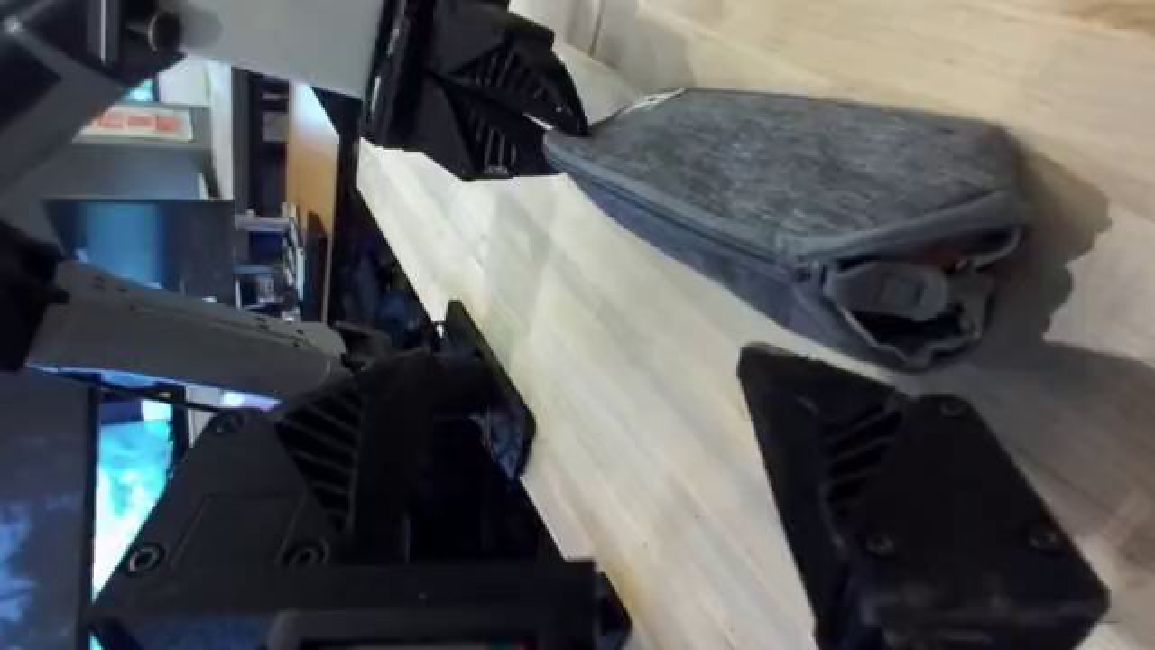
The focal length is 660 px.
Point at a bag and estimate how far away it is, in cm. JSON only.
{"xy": [840, 204], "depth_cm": 21.2}
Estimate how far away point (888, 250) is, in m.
0.202
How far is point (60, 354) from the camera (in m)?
0.410
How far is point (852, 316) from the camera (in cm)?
21.0
